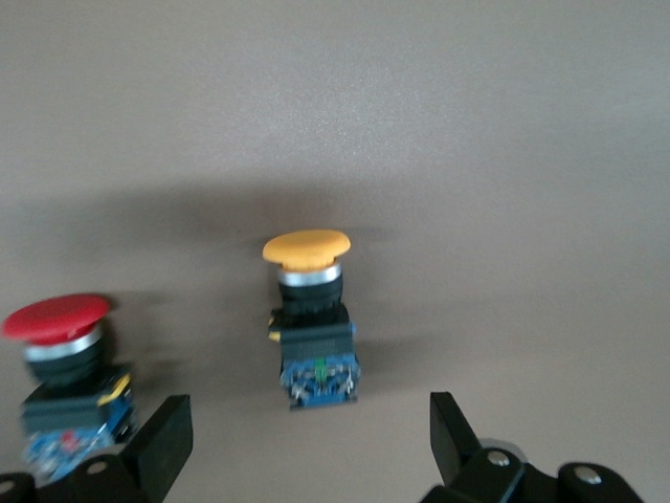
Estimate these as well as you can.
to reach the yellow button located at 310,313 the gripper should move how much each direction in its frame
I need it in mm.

2 millimeters left, 28 millimeters up and 28 millimeters forward

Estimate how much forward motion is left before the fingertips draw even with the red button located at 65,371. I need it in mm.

approx. 15 millimeters

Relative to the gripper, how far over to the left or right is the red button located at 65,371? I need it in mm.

109 millimeters left

